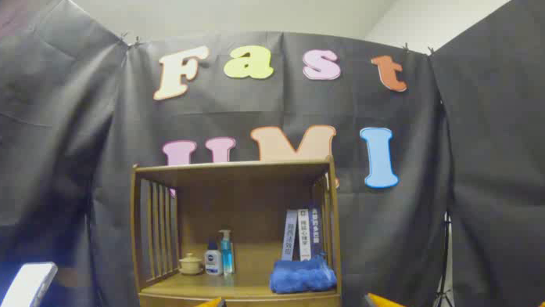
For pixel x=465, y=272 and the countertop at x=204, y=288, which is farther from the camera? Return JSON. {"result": "pixel x=465, y=272"}
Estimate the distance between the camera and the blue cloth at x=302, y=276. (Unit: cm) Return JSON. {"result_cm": 58.4}
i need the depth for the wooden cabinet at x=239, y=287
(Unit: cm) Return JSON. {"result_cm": 66.5}
